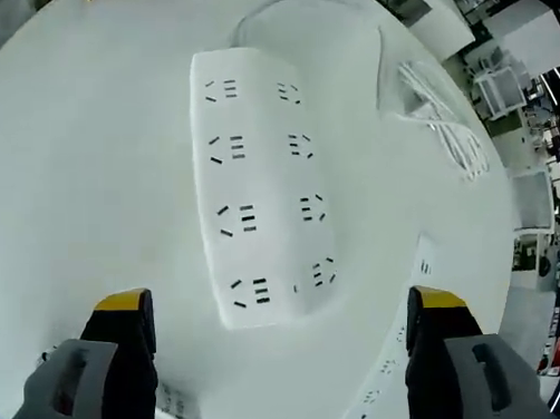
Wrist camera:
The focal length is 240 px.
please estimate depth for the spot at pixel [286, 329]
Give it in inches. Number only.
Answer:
6.7
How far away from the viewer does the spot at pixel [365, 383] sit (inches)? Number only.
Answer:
7.6
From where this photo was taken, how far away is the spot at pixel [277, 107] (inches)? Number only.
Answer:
6.4
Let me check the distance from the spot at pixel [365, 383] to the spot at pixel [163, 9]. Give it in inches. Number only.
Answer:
18.1
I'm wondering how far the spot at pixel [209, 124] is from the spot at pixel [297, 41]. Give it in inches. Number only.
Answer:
6.6
